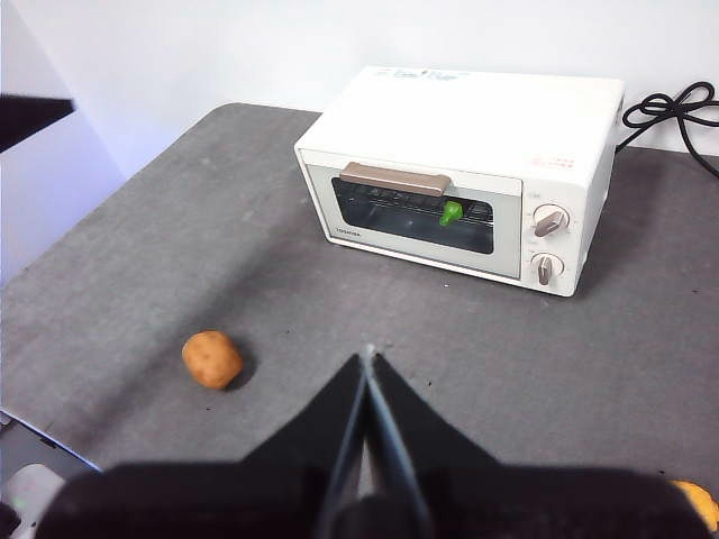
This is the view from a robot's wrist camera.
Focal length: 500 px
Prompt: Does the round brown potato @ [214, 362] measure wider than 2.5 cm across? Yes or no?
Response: yes

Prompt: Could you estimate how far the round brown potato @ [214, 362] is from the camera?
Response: approximately 62.4 cm

